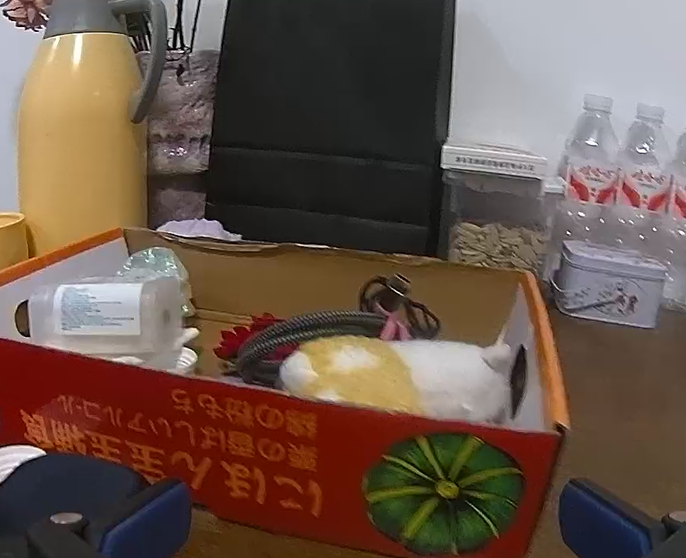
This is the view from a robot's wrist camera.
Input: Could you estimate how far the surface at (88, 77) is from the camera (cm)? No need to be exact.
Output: Approx. 48cm.
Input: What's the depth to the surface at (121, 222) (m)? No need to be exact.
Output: Approx. 0.54m.
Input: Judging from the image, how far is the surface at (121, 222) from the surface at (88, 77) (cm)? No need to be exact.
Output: Approx. 15cm.
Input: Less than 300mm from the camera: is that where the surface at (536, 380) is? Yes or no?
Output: Yes.
